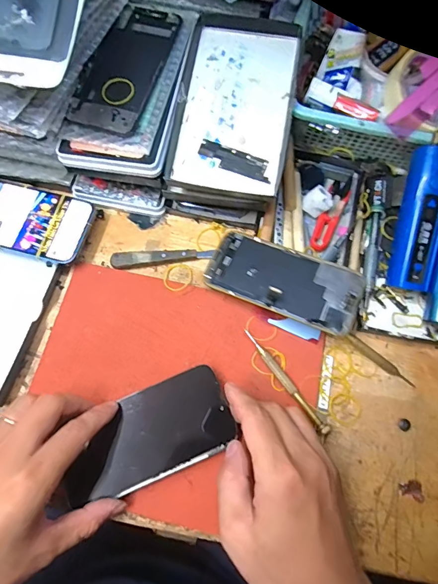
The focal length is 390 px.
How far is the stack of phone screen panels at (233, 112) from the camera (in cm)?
38.5
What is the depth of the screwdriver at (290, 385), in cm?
34.9
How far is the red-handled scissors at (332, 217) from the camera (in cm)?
40.9
